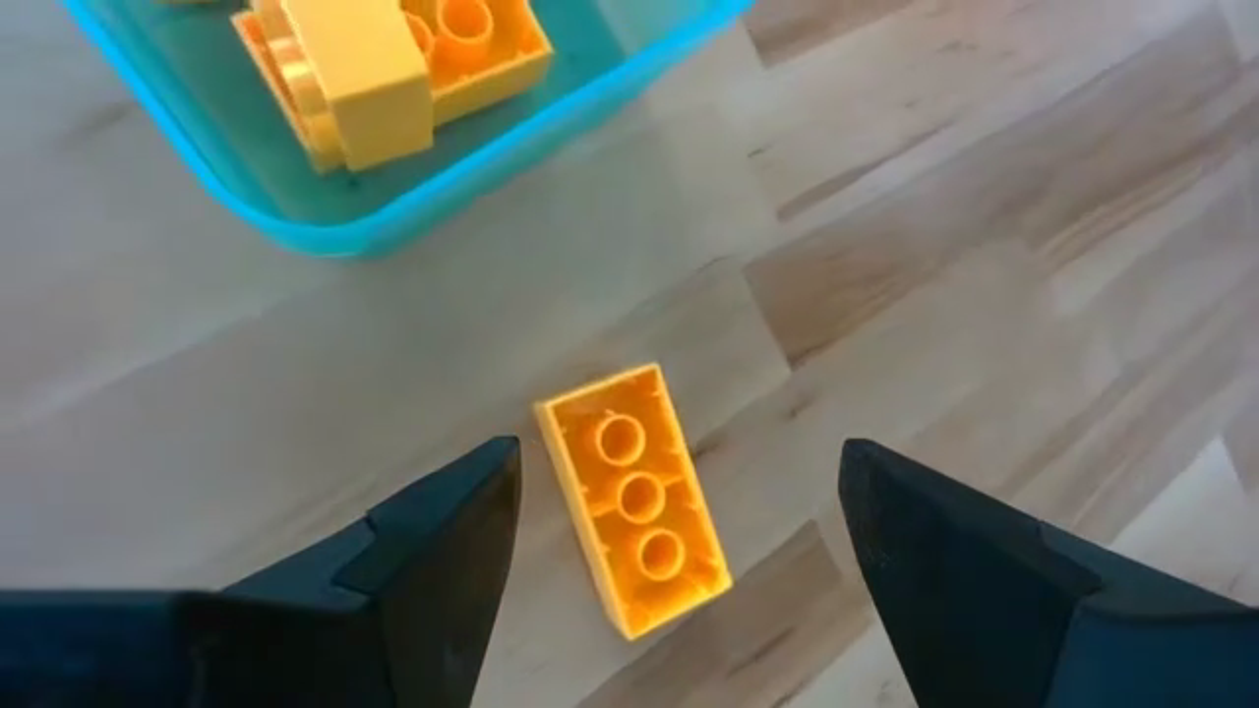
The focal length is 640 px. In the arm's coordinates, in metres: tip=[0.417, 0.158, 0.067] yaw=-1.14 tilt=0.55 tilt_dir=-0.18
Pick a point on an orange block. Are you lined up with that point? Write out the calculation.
Orange block: pixel (610, 423)
Going straight down, the gripper lands at: (598, 455)
Offset right in the picture ≈ 0.003 m
Offset up in the picture ≈ 0.007 m
Picture right, in the arm's axes = (cos(yaw), sin(yaw)) = (cos(-1.14), sin(-1.14)) = (0.418, -0.909)
Picture up, in the arm's axes = (-sin(yaw), cos(yaw)) = (0.909, 0.418)
Move = offset right * picture right + offset up * picture up = 0.003 * (0.418, -0.909) + 0.007 * (0.909, 0.418) = (0.008, 0.000) m
Target = tip + move = (0.417, 0.158) + (0.008, 0.000) = (0.425, 0.158) m
Length of the move = sqrt(0.008^2 + 0.000^2) = 0.008 m
Lined up (within 0.02 m)? 0.008 < 0.02, so yes
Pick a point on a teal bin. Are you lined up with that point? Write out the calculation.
Teal bin: pixel (457, 170)
Going straight down, the gripper lands at: (598, 455)
Offset right in the picture ≈ -0.039 m
Offset up in the picture ≈ 0.051 m
Picture right, in the arm's axes = (cos(yaw), sin(yaw)) = (cos(-1.14), sin(-1.14)) = (0.418, -0.909)
Picture up, in the arm's axes = (-sin(yaw), cos(yaw)) = (0.909, 0.418)
Move = offset right * picture right + offset up * picture up = -0.039 * (0.418, -0.909) + 0.051 * (0.909, 0.418) = (0.030, 0.057) m
Target = tip + move = (0.417, 0.158) + (0.030, 0.057) = (0.447, 0.215) m
Length of the move = sqrt(0.030^2 + 0.057^2) = 0.064 m
Lined up (within 0.02 m)? 0.064 >= 0.02, so no
